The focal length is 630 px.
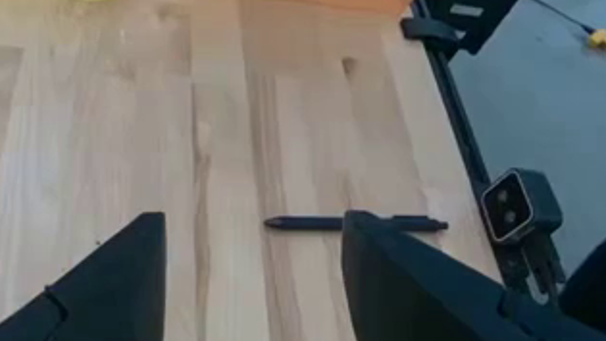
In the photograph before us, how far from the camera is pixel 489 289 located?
0.264 ft

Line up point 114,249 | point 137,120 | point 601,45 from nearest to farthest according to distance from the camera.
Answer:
1. point 114,249
2. point 137,120
3. point 601,45

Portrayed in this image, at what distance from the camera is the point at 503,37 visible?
85.57 inches

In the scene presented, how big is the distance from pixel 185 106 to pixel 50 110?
106mm

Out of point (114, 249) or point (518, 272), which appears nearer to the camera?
point (114, 249)

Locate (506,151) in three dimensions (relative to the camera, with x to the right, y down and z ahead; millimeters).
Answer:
(559, -58, 1860)

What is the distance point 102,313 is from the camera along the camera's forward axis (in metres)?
0.067

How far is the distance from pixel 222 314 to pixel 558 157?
170.7 centimetres

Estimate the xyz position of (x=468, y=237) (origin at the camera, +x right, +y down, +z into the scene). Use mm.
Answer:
(124, 51, 509)

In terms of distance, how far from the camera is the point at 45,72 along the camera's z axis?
0.469 m

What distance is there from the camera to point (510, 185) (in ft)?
1.622

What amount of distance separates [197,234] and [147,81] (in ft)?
0.470

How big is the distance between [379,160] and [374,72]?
103 mm

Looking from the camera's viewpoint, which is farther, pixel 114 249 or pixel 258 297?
pixel 258 297

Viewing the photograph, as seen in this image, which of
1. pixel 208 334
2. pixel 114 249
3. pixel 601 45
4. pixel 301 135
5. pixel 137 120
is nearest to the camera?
pixel 114 249

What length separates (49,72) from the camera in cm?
47.1

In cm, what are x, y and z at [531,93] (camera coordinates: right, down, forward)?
(69.4, -24.2, 205.0)

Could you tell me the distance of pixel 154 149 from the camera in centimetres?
46.1

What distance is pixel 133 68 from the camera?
50.0 cm

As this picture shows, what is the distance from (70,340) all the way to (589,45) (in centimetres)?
249.7

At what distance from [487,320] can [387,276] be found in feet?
0.065

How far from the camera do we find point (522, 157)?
1873 mm

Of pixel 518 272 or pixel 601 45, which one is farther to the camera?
pixel 601 45
